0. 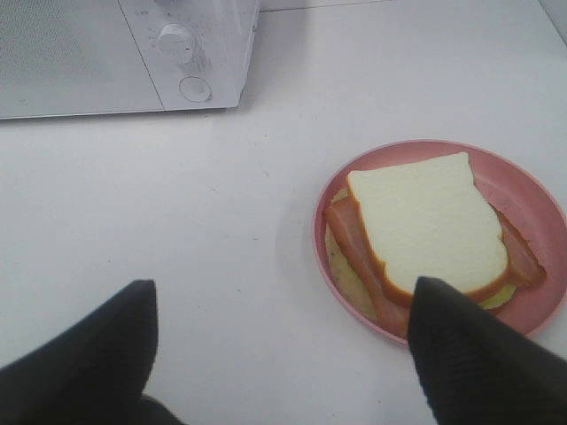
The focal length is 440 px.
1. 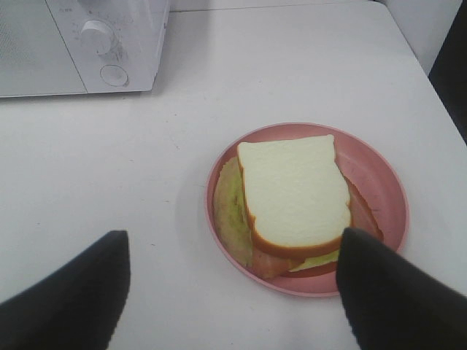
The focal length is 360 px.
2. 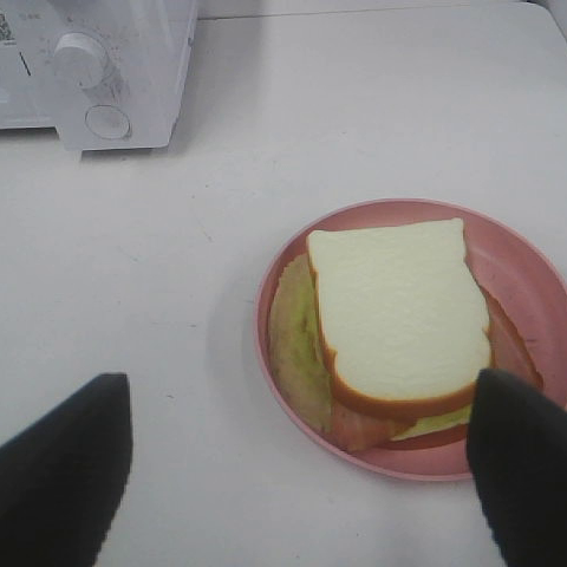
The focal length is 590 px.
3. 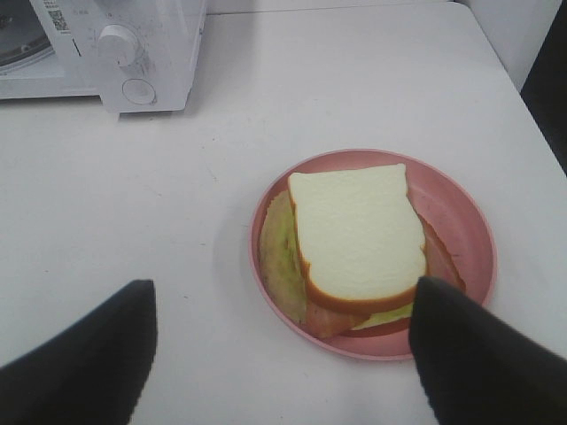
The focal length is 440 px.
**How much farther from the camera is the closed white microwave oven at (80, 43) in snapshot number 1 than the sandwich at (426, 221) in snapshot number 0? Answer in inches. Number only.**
3.7

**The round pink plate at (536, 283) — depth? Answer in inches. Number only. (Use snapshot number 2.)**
16.2

